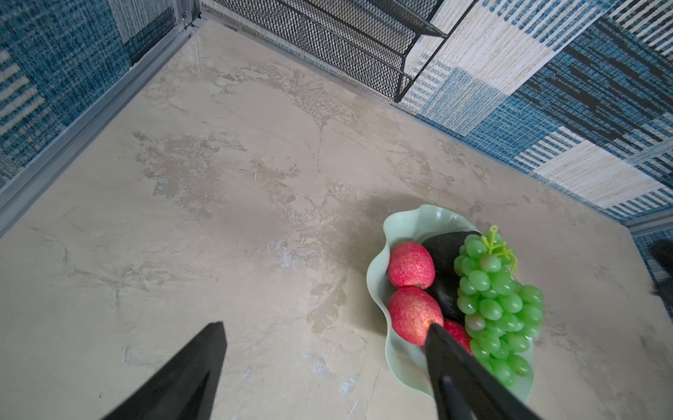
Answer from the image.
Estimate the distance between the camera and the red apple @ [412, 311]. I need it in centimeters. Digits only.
26.9

